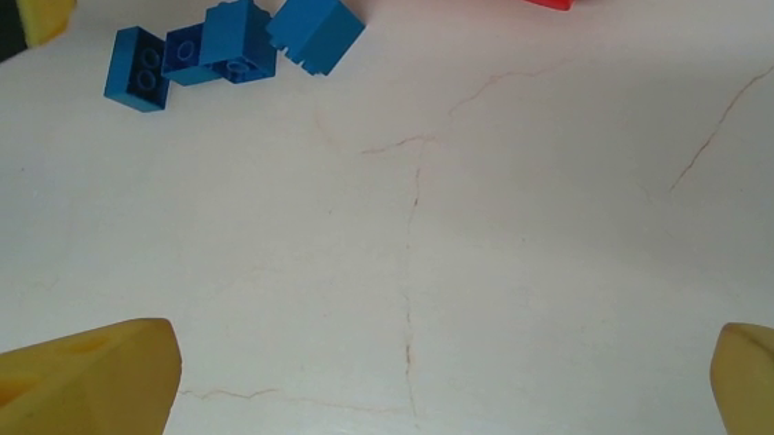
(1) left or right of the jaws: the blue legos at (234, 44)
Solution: left
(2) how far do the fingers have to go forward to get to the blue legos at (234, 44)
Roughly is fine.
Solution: 24 centimeters
